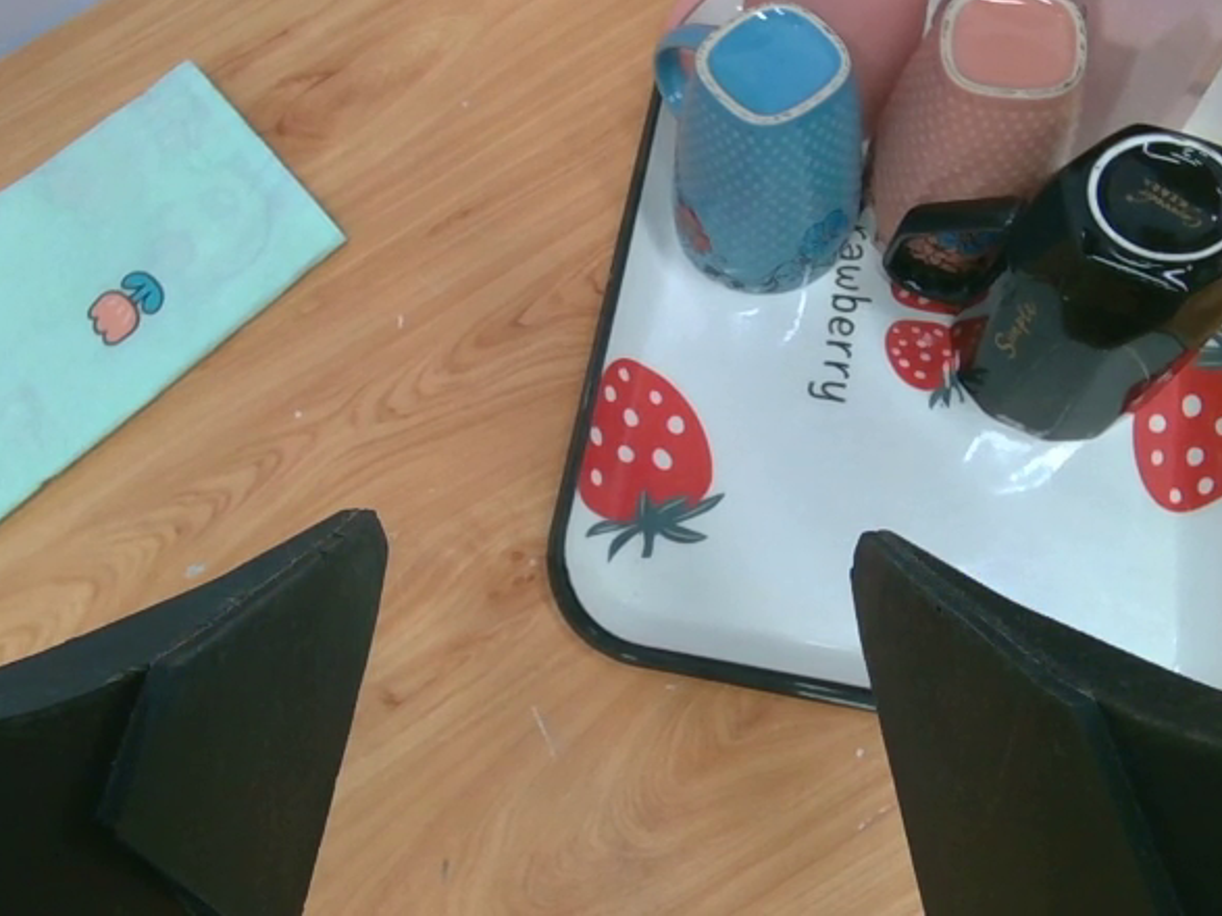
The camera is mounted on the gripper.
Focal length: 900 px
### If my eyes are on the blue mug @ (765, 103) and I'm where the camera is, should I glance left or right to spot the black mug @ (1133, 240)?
Right

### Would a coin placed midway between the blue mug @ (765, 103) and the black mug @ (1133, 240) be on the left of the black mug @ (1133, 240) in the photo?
Yes

